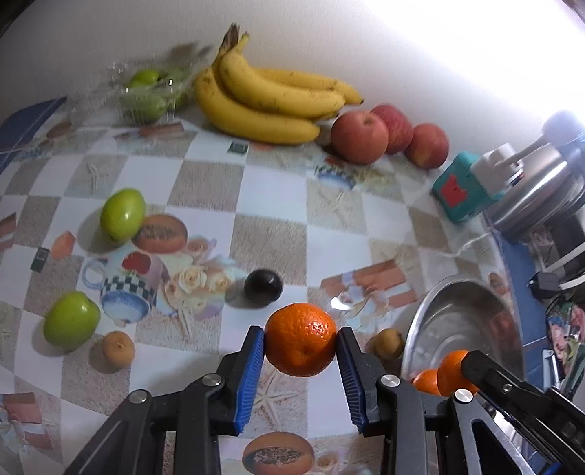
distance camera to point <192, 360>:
6.0 inches
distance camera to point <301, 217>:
9.5 inches
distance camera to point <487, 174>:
9.3 inches
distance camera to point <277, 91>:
9.9 inches
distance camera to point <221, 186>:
9.3 inches
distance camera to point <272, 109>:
10.3 inches
